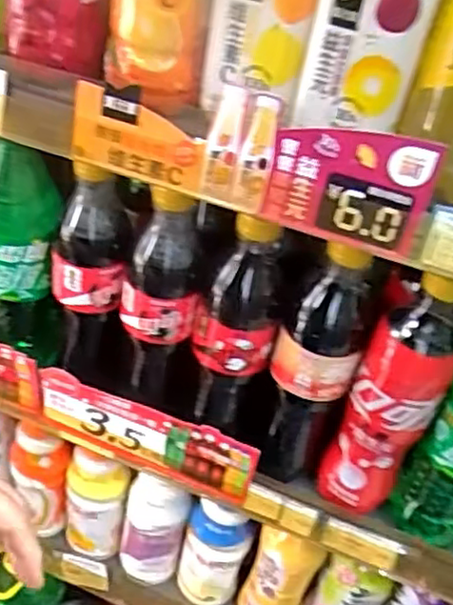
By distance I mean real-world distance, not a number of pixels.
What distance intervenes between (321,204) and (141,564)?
52.5 cm

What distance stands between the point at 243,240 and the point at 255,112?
0.365 ft

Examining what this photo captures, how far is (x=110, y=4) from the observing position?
38.6 cm

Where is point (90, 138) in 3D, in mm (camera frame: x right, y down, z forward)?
(-85, -102, 415)

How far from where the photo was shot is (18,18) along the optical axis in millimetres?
404

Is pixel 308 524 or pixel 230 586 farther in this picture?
pixel 230 586

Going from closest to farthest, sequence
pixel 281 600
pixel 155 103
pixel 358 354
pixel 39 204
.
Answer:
pixel 155 103
pixel 358 354
pixel 39 204
pixel 281 600

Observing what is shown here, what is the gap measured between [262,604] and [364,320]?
1.265 feet

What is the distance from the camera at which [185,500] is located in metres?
0.68

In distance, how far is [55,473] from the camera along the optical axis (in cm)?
71.1

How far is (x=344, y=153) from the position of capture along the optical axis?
36.6 centimetres

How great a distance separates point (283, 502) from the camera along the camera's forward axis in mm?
573

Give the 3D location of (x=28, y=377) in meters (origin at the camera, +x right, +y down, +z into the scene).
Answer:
(-0.179, 0.067, 0.602)

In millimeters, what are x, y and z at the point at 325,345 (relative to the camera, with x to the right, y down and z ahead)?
(70, 30, 487)

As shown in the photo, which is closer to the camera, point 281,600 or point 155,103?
point 155,103

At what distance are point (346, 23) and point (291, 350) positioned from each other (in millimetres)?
230

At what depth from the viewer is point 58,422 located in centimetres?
62.0

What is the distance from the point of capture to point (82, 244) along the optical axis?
1.716ft

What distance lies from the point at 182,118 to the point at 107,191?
0.11 m

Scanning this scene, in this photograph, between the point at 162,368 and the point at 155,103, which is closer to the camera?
the point at 155,103

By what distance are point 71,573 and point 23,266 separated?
1.404 ft

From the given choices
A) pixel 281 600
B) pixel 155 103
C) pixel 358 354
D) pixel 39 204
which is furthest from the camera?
pixel 281 600

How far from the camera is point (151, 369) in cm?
54.8
